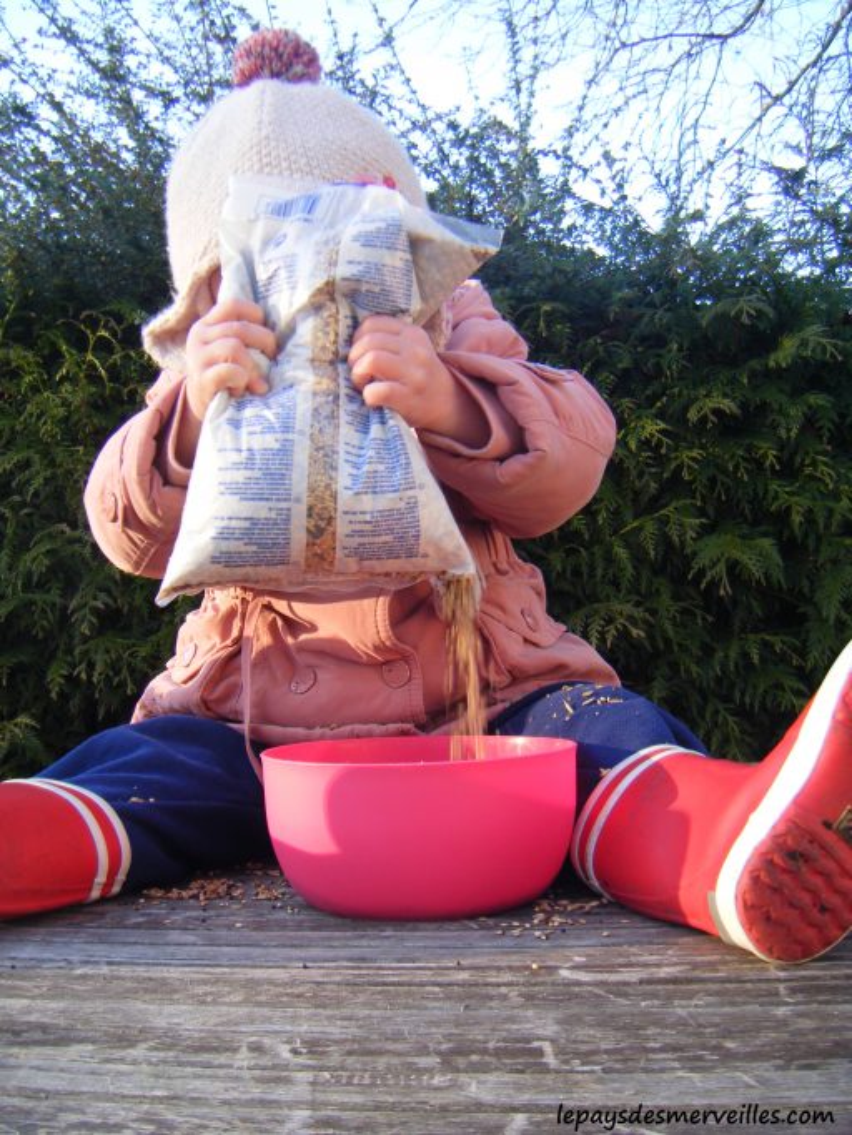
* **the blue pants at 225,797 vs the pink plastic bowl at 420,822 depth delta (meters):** 0.16
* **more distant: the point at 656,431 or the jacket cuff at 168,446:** point at 656,431
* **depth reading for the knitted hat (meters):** 1.12
